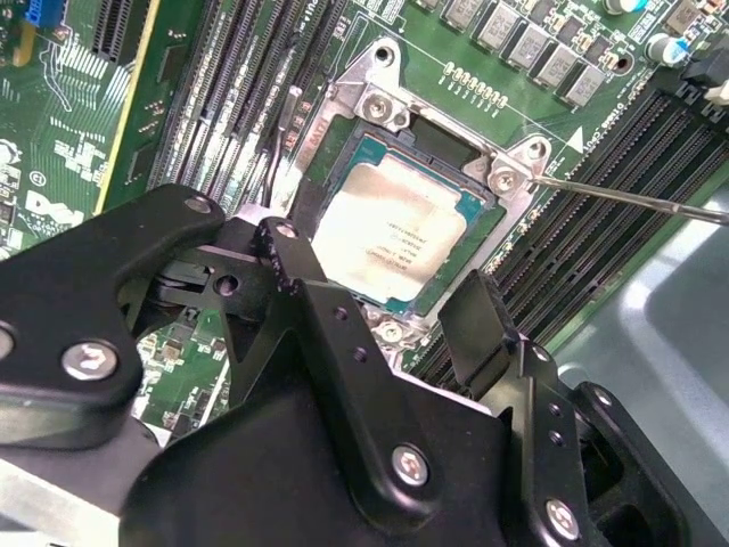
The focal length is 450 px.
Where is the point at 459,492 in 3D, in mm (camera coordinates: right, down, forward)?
(15, 35, 70)

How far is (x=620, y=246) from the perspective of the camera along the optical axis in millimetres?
161

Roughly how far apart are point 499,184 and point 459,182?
0.013m

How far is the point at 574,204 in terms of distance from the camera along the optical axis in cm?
15.3

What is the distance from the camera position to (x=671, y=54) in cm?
12.3

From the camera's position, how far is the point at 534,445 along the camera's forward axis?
80 mm

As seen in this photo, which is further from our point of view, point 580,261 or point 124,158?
point 580,261

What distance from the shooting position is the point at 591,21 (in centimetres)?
12.5

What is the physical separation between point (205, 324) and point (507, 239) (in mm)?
121

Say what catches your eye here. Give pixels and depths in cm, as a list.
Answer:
- cpu (393, 235): 15.1 cm

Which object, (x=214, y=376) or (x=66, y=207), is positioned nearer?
(x=66, y=207)

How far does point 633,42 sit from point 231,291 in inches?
5.17

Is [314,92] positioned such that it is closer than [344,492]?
No

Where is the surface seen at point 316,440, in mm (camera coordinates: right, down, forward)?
(-7, 25, 67)

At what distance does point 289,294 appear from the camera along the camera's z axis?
0.092 meters

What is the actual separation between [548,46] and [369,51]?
5.0 centimetres

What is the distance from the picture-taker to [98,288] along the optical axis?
0.069m

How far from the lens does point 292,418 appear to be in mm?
68
